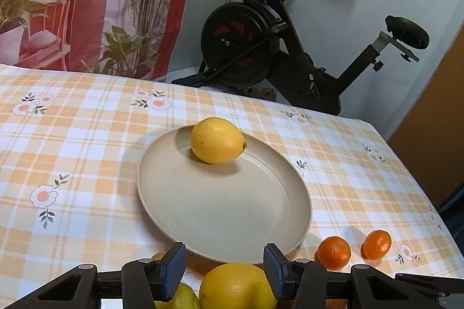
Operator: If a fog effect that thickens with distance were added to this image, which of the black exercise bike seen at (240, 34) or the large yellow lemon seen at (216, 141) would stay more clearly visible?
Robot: The large yellow lemon
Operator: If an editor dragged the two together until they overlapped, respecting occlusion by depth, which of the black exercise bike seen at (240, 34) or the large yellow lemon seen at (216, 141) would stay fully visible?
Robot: The large yellow lemon
